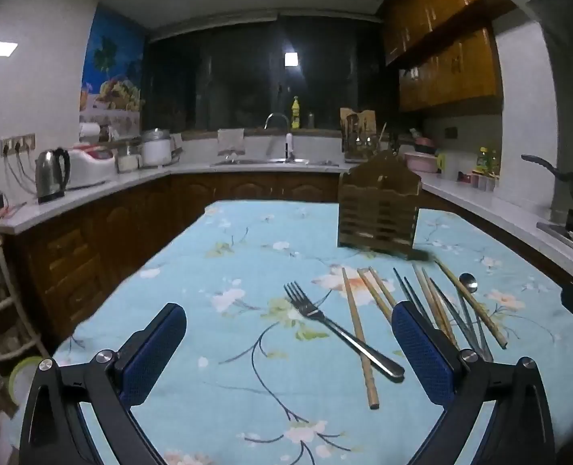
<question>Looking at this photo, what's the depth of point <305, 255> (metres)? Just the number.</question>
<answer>0.42</answer>
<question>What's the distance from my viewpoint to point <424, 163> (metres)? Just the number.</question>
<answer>1.58</answer>
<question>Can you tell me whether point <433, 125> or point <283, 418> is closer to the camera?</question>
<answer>point <283, 418></answer>
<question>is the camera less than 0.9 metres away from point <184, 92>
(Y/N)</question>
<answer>N</answer>
